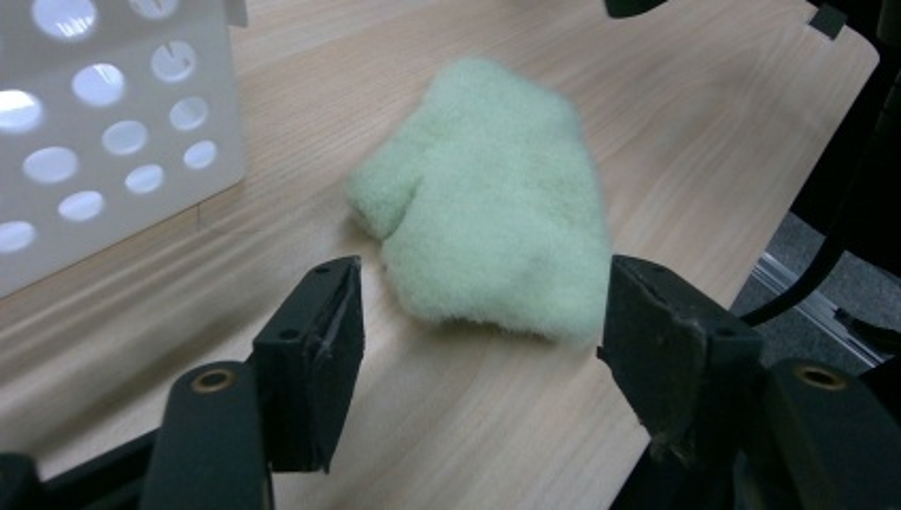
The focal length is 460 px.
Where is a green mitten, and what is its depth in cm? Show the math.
Location: (474, 192)
Opposite edges: (354, 172), (601, 214)
Apparent size = √((601 − 354)² + (214 − 172)²) = 251 px
Real size ≈ 8.0 cm
Depth = focal length × real size ÷ apparent size = 460 × 8.0 ÷ 251 = 14.7 cm
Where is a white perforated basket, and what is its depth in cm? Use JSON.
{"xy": [120, 115], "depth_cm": 10.0}
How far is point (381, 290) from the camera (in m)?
0.143
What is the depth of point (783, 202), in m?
0.213
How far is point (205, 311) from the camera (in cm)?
12.7
